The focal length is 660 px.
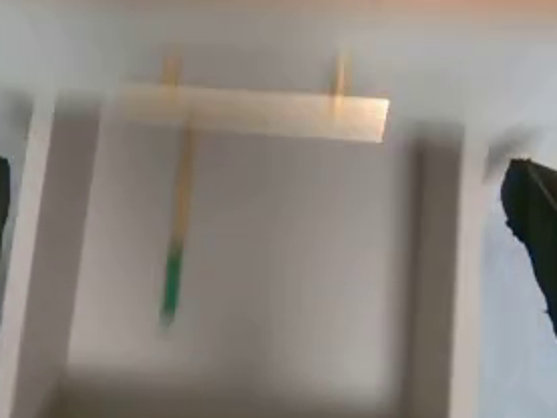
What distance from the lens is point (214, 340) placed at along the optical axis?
62.2cm

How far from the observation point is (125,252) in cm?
62.6

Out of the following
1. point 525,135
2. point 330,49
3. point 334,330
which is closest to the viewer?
point 330,49

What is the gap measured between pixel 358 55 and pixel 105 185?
374mm

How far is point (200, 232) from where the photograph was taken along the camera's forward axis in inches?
25.09

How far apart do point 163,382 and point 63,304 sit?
120 mm

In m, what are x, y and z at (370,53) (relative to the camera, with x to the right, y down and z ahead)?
(0.044, -0.075, 0.318)

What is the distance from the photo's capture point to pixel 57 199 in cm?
53.4

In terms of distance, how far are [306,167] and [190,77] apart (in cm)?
30.5

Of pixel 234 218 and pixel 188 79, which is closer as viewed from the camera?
pixel 188 79

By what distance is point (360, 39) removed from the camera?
11.83 inches

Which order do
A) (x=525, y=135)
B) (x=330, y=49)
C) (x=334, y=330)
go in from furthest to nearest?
(x=334, y=330)
(x=525, y=135)
(x=330, y=49)

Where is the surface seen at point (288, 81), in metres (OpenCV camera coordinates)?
(0.005, -0.070, 0.359)

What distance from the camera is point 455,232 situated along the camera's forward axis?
1.745 feet

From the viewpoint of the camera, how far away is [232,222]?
0.641 m

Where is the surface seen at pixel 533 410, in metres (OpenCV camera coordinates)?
(0.353, 0.282, 0.960)

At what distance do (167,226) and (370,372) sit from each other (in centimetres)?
23.6

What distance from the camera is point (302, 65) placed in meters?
0.334

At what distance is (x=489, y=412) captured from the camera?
37.70 inches

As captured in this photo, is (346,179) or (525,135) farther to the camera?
(346,179)

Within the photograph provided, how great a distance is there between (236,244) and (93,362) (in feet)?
0.577

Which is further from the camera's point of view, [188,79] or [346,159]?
[346,159]

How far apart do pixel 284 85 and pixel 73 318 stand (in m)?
0.359
